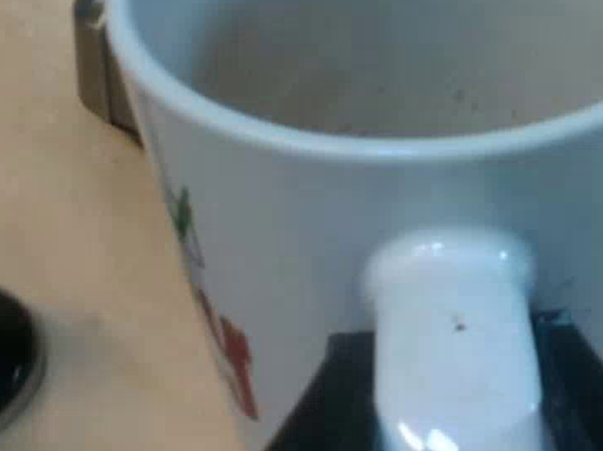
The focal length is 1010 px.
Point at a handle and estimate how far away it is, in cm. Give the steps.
Location: (458, 391)
Opposite edges: (375, 396), (539, 386)
Apparent size = √((539 - 375)² + (396 - 386)²) = 164 px
Actual size ≈ 1.5 cm
Distance from the camera = focal length × actual size / apparent size = 1010 × 1.5 / 164 = 9.2 cm
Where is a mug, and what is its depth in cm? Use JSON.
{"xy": [425, 54], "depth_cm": 18.4}
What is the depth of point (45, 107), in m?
0.375
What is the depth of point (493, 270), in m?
0.108
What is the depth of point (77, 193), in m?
0.346
